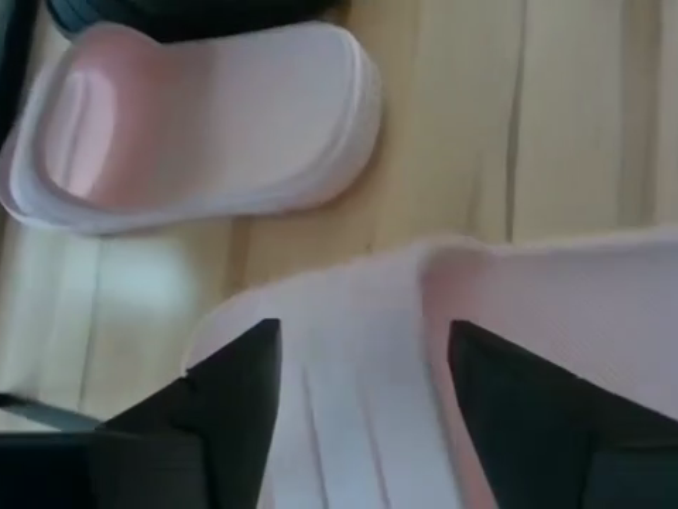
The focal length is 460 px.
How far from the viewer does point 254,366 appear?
0.08 meters

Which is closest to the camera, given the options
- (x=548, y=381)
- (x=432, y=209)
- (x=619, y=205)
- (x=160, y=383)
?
(x=548, y=381)

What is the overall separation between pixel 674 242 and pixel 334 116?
0.14 meters

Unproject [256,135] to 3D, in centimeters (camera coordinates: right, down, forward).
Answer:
(-4.1, -5.9, 22.6)

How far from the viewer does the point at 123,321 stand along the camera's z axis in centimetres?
25.9

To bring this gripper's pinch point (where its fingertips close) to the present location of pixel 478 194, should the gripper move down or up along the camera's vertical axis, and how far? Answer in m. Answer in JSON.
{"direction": "up", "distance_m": 0.044}

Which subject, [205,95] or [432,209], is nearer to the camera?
[432,209]

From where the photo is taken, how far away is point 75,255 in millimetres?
290

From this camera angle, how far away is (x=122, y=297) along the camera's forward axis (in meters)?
0.26

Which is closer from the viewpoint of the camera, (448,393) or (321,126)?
(448,393)

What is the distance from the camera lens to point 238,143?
230mm

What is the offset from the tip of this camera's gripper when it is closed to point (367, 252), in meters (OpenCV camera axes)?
(0.006, -0.021, 0.091)

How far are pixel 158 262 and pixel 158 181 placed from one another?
0.04 m

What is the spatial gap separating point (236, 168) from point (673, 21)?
186 millimetres

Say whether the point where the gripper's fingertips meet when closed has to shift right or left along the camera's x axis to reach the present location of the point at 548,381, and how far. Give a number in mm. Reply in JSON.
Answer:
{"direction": "right", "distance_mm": 27}

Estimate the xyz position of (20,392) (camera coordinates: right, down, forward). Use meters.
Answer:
(-0.208, 0.090, 0.288)

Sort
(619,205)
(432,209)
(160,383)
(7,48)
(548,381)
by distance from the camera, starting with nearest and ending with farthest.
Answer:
1. (548,381)
2. (619,205)
3. (432,209)
4. (160,383)
5. (7,48)

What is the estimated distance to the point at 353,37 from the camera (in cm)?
20.8

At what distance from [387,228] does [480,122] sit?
58 mm

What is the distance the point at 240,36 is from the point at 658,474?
0.830 feet

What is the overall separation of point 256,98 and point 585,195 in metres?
0.16

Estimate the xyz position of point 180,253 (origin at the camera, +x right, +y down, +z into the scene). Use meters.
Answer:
(-0.088, 0.000, 0.250)

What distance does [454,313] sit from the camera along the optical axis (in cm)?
17.1

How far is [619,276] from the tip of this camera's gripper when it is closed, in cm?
9.8

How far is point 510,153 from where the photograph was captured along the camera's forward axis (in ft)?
0.60

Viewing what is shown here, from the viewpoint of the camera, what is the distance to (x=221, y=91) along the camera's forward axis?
24.2 centimetres

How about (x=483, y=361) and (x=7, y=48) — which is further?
(x=7, y=48)
